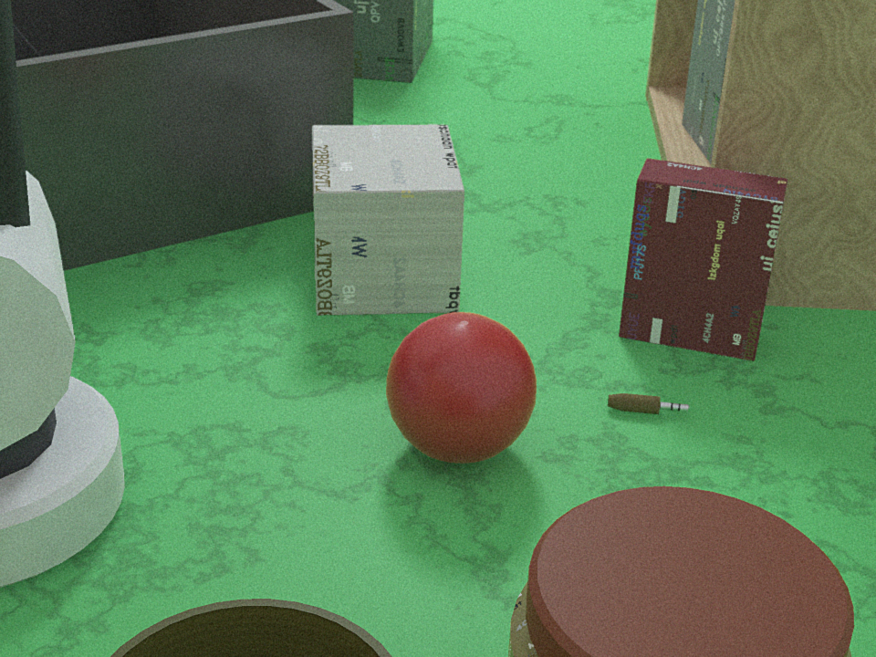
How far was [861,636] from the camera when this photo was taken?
51.3 cm

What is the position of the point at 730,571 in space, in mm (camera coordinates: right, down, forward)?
(71, 59, 326)

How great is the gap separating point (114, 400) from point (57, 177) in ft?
0.48

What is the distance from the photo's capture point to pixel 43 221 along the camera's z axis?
0.52 meters

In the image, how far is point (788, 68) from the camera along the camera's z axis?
0.66 metres

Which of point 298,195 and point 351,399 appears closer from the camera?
point 351,399

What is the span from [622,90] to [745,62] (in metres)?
0.35

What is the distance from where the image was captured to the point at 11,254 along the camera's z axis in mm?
465

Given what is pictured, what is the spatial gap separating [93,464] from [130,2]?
0.56 m

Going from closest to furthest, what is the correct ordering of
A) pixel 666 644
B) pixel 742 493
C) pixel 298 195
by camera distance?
pixel 666 644 < pixel 742 493 < pixel 298 195

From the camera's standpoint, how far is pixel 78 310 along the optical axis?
705 mm

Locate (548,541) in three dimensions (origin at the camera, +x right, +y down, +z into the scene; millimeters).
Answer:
(28, 53, 334)

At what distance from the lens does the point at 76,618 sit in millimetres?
509

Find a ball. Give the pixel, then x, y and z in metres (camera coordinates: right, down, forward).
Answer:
(461, 388), at (0.010, 0.025, 0.559)

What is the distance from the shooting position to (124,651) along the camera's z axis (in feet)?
1.23

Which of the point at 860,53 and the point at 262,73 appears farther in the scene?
the point at 262,73

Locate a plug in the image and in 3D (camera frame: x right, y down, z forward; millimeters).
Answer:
(642,403), at (97, 36, 633)

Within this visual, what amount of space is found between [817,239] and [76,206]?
399 mm

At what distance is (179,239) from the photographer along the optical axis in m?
0.77
